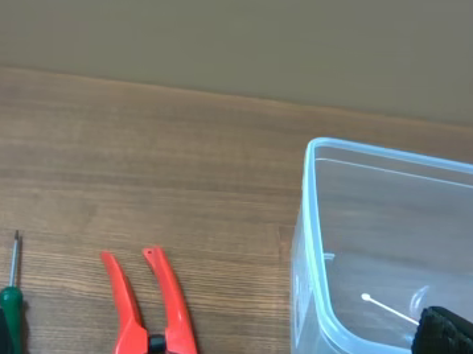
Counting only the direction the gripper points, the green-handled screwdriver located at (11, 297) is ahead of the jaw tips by 14.1 centimeters.
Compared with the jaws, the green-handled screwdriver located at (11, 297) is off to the left.
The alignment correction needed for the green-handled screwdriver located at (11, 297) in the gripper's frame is 13.2 centimeters left and 12.0 centimeters down.
